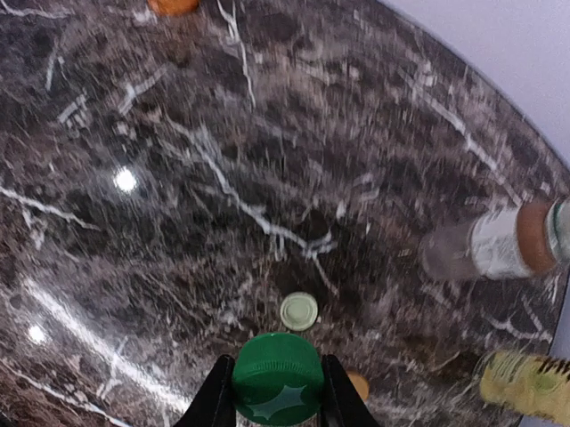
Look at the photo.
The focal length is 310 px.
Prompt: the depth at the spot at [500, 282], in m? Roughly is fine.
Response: 0.29 m

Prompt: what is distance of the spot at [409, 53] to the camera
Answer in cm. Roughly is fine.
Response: 34 cm

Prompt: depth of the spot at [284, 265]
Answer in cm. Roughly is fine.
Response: 26 cm

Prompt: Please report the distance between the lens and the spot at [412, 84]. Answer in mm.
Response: 328 mm

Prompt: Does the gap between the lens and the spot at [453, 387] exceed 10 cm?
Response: yes

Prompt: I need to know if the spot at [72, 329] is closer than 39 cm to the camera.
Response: yes

